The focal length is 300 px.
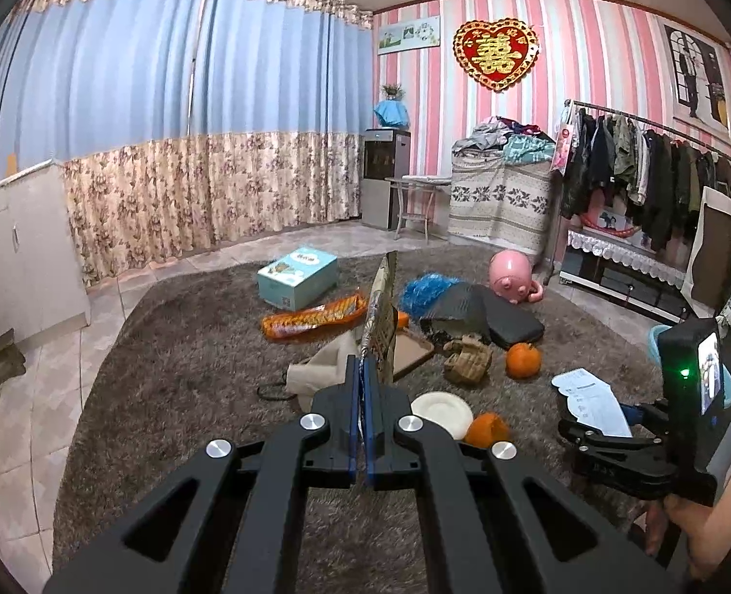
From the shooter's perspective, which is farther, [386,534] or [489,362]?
[489,362]

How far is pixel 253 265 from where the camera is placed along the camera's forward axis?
1.747ft

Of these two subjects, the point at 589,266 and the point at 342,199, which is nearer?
the point at 589,266

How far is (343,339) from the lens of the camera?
0.237 metres

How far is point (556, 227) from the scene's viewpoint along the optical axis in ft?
6.344

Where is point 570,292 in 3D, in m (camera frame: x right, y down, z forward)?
(1.447, -0.026, 1.753)

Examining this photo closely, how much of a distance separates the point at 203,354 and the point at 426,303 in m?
0.288

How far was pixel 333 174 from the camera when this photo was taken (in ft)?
9.237

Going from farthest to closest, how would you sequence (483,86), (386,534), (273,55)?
1. (483,86)
2. (273,55)
3. (386,534)

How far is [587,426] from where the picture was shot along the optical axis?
176mm

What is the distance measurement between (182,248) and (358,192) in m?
1.914

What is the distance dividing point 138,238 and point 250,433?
2.226 metres

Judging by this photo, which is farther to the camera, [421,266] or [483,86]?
[483,86]

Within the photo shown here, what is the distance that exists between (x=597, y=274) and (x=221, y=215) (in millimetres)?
2947

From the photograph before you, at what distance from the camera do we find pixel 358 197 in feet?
10.289

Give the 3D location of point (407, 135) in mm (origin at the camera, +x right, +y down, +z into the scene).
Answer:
(430, -1631, 2695)

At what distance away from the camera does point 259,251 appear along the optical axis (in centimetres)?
223.5

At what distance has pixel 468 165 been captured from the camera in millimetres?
2017

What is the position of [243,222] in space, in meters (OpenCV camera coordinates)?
(-1.049, -0.641, 2.376)

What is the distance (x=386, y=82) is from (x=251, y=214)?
204.3 cm

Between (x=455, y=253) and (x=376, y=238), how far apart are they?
6.913ft

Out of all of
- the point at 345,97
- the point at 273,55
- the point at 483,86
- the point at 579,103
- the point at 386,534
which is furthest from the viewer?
the point at 345,97

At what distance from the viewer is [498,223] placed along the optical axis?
201.6 cm
